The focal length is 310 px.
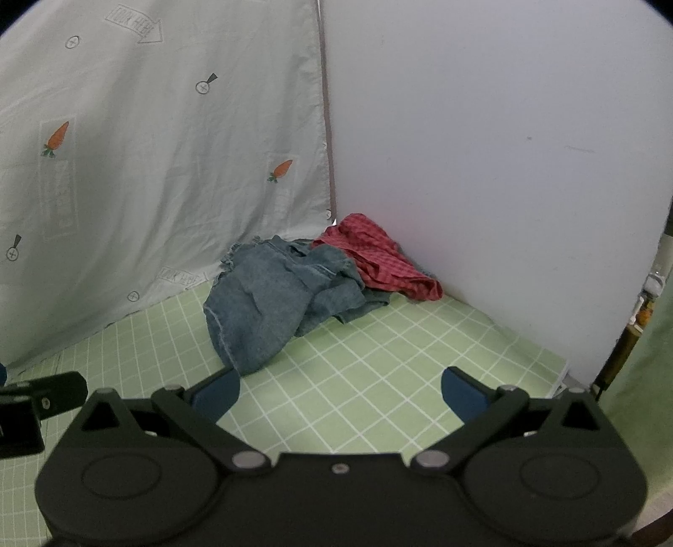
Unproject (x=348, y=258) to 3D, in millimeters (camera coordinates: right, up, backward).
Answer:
(9, 48, -478)

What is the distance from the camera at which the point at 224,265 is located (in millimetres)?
656

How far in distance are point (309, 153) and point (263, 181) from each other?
128 millimetres

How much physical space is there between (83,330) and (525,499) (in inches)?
28.51

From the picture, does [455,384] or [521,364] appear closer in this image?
[455,384]

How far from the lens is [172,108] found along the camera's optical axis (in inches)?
17.96

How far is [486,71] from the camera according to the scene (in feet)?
1.026

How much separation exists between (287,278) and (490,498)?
45.2cm

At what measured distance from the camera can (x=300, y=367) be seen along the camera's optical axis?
43.3 cm

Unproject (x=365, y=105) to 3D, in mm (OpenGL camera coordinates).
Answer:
(45, 364, -537)

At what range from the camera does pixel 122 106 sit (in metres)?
0.391

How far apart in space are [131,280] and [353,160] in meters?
0.543

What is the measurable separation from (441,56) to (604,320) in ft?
1.448

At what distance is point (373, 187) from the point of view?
0.617m

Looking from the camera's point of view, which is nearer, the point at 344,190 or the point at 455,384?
the point at 455,384

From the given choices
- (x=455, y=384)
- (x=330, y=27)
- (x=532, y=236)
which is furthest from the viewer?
(x=330, y=27)

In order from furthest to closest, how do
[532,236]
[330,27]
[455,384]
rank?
[330,27] > [532,236] > [455,384]

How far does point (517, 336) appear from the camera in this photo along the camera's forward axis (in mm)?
439

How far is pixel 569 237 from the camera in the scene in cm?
31.7

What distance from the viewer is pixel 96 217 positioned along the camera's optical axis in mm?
448

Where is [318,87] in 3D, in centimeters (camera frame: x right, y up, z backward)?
(-5.5, 46.1, -60.1)

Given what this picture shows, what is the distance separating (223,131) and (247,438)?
1.834 feet

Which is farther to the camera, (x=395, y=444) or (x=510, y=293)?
(x=510, y=293)
